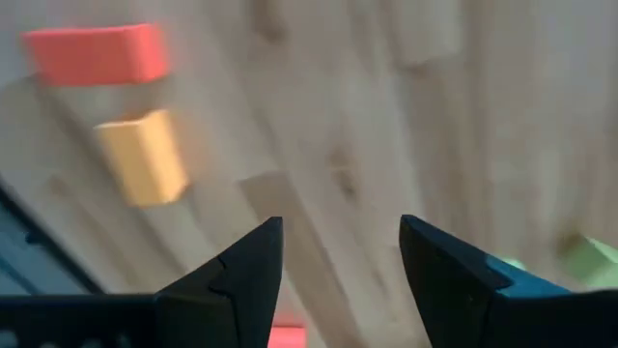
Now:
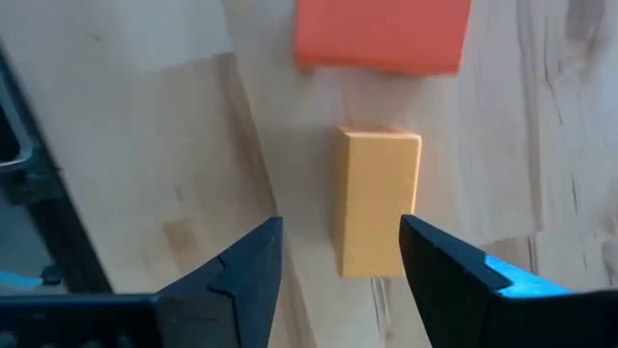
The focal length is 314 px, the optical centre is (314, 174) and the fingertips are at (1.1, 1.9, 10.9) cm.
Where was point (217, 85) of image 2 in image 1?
[38, 98]
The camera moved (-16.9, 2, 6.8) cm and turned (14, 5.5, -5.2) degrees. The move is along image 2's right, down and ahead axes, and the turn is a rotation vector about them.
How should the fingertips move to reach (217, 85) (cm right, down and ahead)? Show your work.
Same point in image 1: (38, 98)
Lens distortion: small
Without the rotation = (38, 98) rotated by (-14, -5.5, 5.2) degrees = (-2, 146)
Parallax in x = -2 − 217 = -219 px
Pixels from centre = -2 − 314 = -316 px
Depth = (focal length × move right − pixels from centre × move ahead) / parallax = (314 × (-16.9) − (-316) × 6.8) / (-219) = (-5306.6 − (-2148.8)) / (-219) = -3157.8 / (-219) = 14.4 cm
Right of the camera = (x − centre x) × depth / focal length = (217 − 314) × 14.4 / 314 = -4.4 cm
Down from the camera = (y − centre y) × depth / focal length = (85 − 174) × 14.4 / 314 = -4.1 cm
Offset = (right, down, depth) − fingertips = (-4.4, -4.1, 14.4) − (1.1, 1.9, 10.9) = (-5.5, -6.0, 3.5) cm
Between the fingers? no
